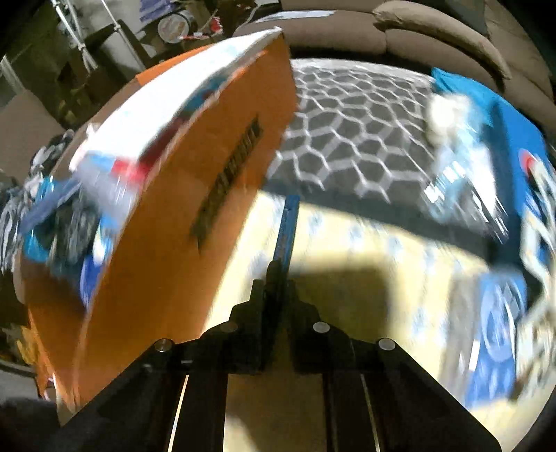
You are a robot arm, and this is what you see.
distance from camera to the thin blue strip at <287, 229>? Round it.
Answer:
14 centimeters.
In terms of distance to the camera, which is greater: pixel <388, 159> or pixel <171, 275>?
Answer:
Pixel <388, 159>.
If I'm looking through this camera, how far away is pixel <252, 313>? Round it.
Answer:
9 centimeters.
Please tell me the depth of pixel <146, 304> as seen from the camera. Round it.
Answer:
8 centimeters.
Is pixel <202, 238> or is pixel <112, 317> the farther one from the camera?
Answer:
Pixel <202, 238>.
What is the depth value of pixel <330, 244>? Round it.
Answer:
14 centimeters.
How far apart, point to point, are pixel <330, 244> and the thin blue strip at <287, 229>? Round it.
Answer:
3 centimeters.
